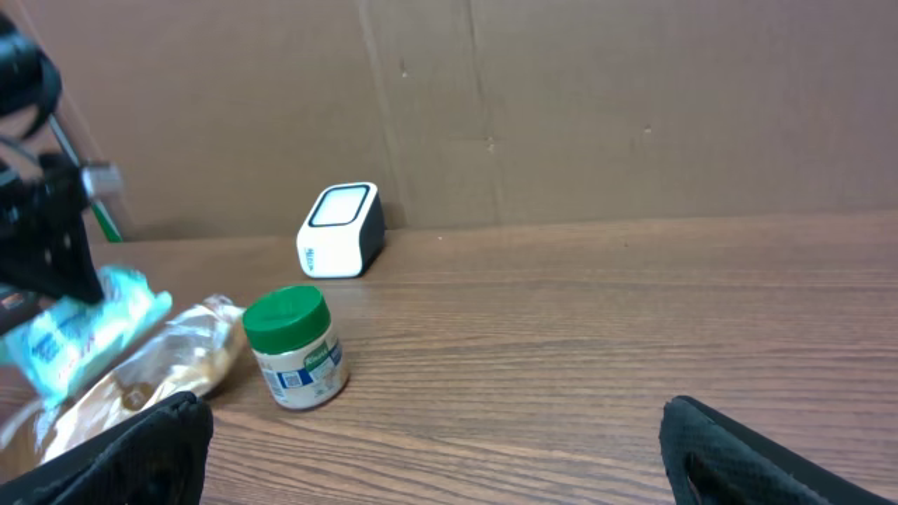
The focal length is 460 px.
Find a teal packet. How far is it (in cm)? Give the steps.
Location: (63, 345)
Opposite edges: (63, 299), (110, 361)
Size in the image = √((110 - 63)² + (361 - 299)²) = 78 px
Actual size ≈ 6.3 cm
Distance from the camera = focal length · actual size / size in the image = 460 · 6.3 / 78 = 37.2 cm
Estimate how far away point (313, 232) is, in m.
0.58
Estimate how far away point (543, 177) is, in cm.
60.1
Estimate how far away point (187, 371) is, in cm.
37.6
